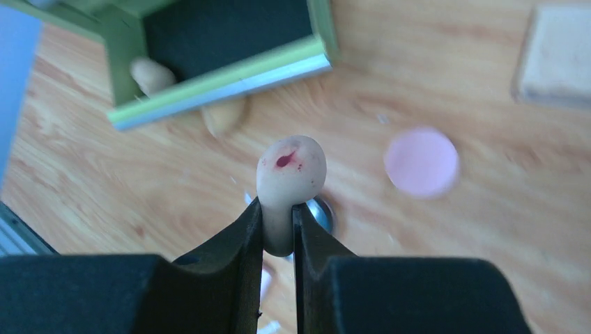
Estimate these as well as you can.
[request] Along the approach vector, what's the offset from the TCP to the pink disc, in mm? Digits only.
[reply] 74
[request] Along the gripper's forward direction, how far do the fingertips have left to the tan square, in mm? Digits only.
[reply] 113
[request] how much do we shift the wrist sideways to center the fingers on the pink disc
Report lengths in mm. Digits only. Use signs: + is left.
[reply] -108
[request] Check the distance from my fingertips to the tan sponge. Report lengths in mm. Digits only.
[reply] 29
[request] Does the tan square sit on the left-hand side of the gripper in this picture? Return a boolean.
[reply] false
